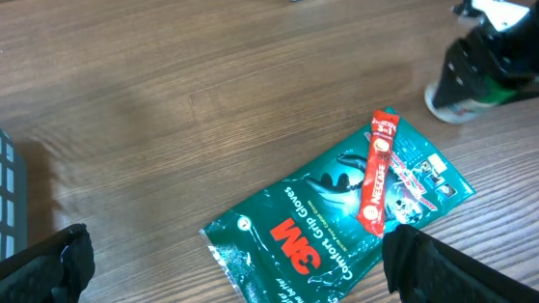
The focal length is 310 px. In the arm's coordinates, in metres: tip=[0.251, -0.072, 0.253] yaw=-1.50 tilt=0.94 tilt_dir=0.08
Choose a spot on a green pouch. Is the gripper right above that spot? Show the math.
Green pouch: at (294, 249)
Going straight down, the gripper lands at: (243, 277)
Error right in the picture ≈ 0.053 m
Error up in the picture ≈ 0.026 m
Picture right, in the arm's axes = (cos(yaw), sin(yaw)) = (cos(-1.50), sin(-1.50)) = (0.071, -0.997)
Picture up, in the arm's axes = (-sin(yaw), cos(yaw)) = (0.997, 0.071)
Move = error right × picture right + error up × picture up = 0.053 × (0.071, -0.997) + 0.026 × (0.997, 0.071) = (0.030, -0.051) m
Target = tip + move = (0.251, -0.072) + (0.030, -0.051) = (0.281, -0.123) m
Distance to move = √(0.030² + (-0.051)²) = 0.059 m
Lined up (within 0.02 m)? 0.059 ≥ 0.02, so no
